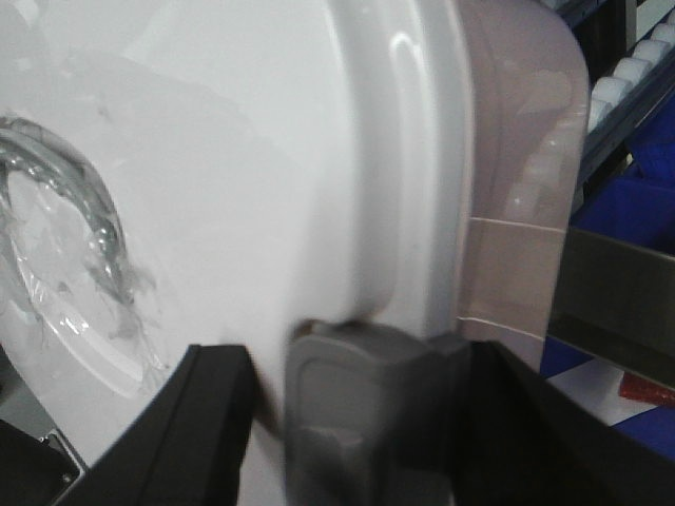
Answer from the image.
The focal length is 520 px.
Compare the depth of pixel (545, 273) and pixel (467, 25); which is closer to the camera? -> pixel (467, 25)
I want to know how far pixel (545, 273) is from pixel (386, 291). -> 4.0 centimetres
Can you tell how far pixel (102, 123) is from the camera? -> 12.2 centimetres
Could you estimate how far pixel (190, 78) is from the camera? -> 9.9 centimetres
the depth at pixel (153, 441)? -> 7.7 centimetres
Pixel (153, 441) and pixel (168, 425): distance? -> 0.4 centimetres
How far is pixel (190, 78) away from pixel (102, 123)? -> 3.5 centimetres
Tell me how far into the scene pixel (168, 425) sits, measured from the camera. -> 8.0 centimetres
